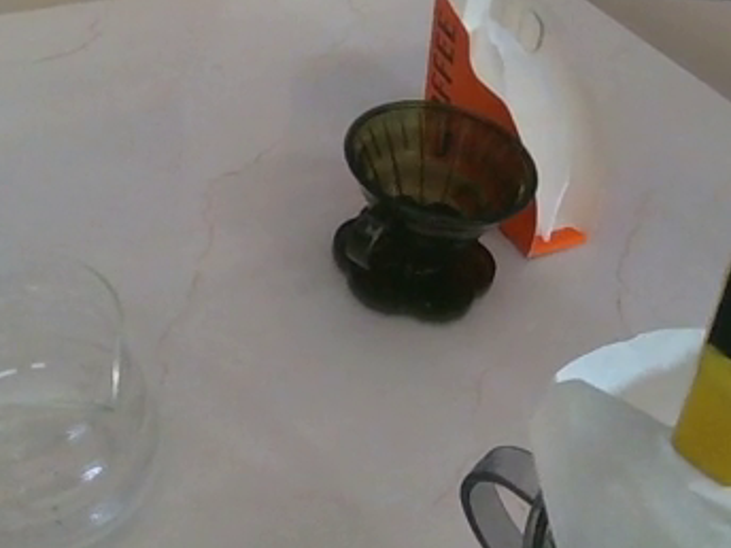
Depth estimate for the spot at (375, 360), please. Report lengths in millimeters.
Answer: The spot at (375, 360) appears at a camera distance of 449 mm.
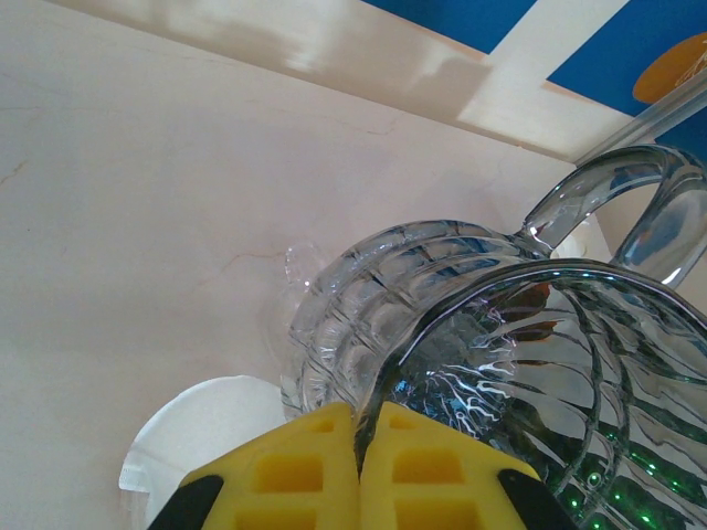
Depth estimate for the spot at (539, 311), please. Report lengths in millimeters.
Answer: The spot at (539, 311) appears at a camera distance of 137 mm.
